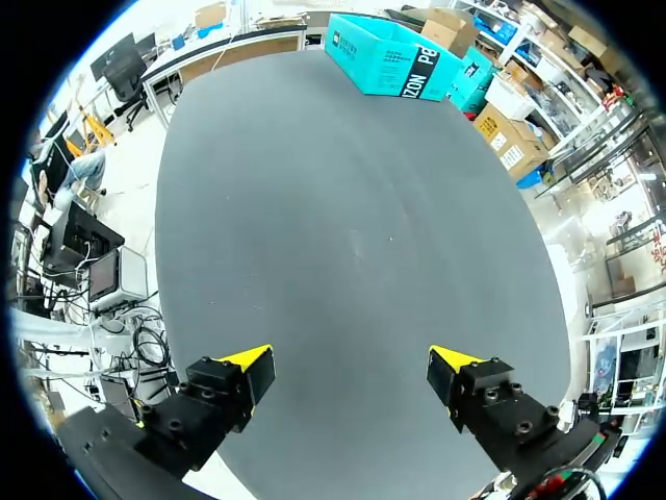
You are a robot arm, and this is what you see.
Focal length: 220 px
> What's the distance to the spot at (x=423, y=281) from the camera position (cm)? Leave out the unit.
27
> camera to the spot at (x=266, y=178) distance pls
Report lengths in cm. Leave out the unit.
27
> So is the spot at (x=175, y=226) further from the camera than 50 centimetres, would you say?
nope
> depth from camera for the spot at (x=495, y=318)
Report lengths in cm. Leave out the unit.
27
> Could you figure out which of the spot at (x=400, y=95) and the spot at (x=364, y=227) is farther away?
spot at (x=400, y=95)
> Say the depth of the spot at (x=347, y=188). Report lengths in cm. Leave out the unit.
29
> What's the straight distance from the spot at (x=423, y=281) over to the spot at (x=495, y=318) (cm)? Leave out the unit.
14
